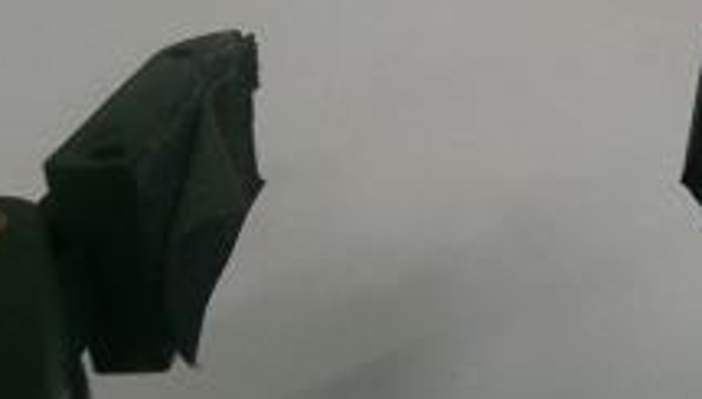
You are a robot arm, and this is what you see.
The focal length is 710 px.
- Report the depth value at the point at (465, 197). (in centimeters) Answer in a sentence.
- The distance from the camera to the point at (465, 197) is 15.6 centimeters.
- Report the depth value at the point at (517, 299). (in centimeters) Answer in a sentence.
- The distance from the camera to the point at (517, 299) is 14.3 centimeters.
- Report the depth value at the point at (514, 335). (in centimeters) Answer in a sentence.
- The distance from the camera to the point at (514, 335) is 13.9 centimeters.
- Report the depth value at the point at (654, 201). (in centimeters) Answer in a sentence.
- The distance from the camera to the point at (654, 201) is 15.8 centimeters.
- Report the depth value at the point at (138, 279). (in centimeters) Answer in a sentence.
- The distance from the camera to the point at (138, 279) is 7.9 centimeters.
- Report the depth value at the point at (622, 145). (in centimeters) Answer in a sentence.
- The distance from the camera to the point at (622, 145) is 16.6 centimeters.
